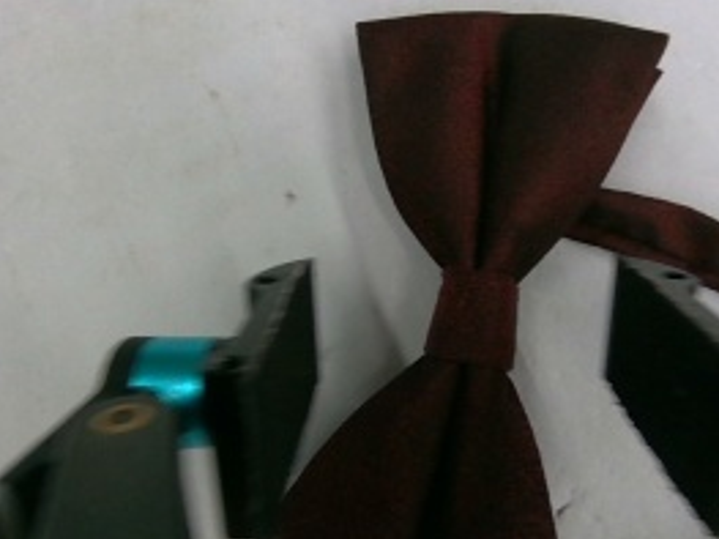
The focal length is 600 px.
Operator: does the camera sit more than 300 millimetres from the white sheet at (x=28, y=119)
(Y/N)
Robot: N
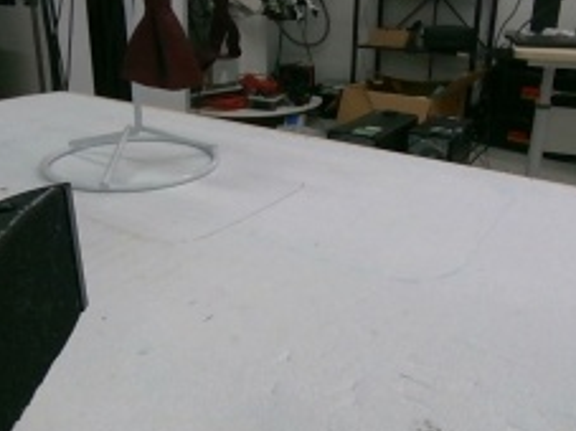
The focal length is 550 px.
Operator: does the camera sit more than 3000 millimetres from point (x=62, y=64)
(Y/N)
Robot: N
